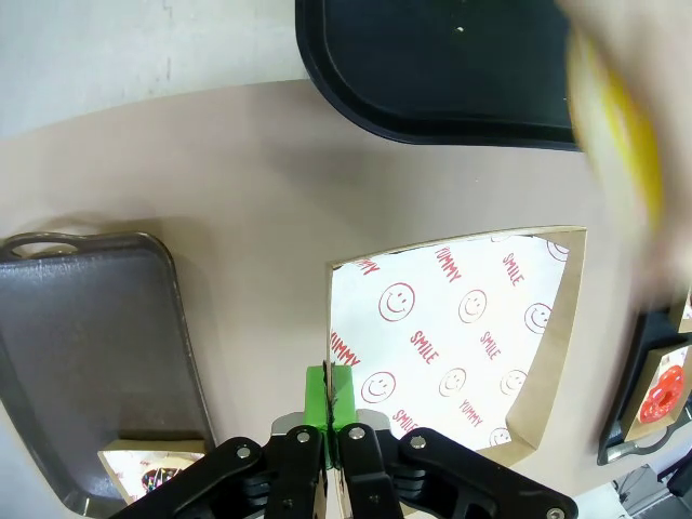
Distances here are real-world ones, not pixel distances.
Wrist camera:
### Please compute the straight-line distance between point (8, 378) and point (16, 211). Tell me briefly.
Somewhere around 20.8 centimeters.

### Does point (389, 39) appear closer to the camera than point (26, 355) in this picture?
Yes

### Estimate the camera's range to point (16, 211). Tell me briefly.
Close to 28.5 centimeters.

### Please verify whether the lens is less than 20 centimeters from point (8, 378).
No

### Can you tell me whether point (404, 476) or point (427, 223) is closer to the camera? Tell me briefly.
That would be point (404, 476).

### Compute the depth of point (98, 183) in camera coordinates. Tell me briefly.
Maybe 29.1 centimeters.

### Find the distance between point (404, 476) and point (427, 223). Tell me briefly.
It comes to 26.7 centimeters.

